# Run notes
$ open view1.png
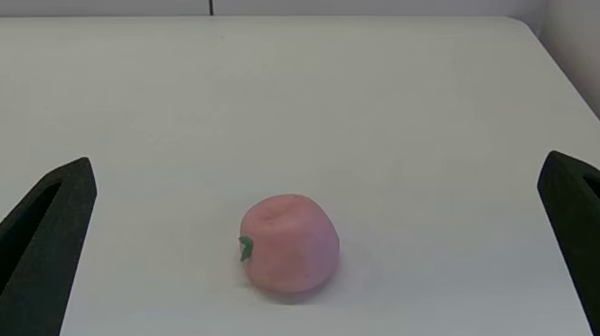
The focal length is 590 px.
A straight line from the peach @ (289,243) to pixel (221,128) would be 199 mm long.
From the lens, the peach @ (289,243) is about 325 mm away.
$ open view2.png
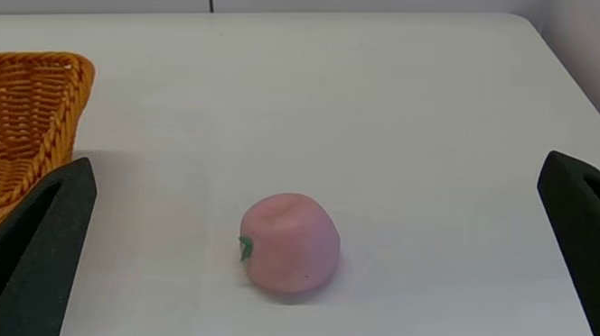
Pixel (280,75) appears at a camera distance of 571 mm.
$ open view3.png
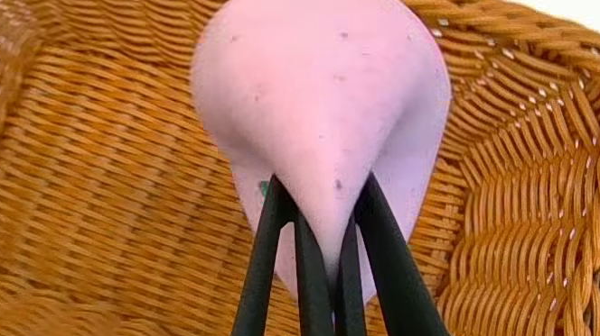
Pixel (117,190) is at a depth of 301 mm.
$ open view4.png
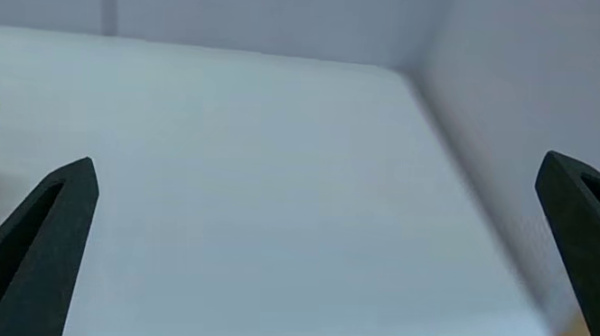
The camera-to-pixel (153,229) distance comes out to 439 mm.
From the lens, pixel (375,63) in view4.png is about 743 mm away.
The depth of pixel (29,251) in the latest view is 91 mm.
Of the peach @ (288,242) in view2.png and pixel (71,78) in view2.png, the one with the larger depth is pixel (71,78) in view2.png.
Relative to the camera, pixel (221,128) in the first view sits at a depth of 499 mm.
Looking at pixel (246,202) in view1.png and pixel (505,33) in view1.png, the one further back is pixel (505,33) in view1.png.
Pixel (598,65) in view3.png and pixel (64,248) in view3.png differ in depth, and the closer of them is pixel (598,65) in view3.png.
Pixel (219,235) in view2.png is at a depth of 390 mm.
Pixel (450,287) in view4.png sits 448 mm from the camera.
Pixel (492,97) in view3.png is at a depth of 258 mm.
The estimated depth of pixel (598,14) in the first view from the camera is 584 mm.
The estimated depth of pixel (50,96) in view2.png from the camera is 422 mm.
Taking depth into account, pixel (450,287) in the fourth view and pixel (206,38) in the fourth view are 414 mm apart.
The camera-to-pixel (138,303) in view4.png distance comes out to 377 mm.
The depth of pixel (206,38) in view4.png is 694 mm.
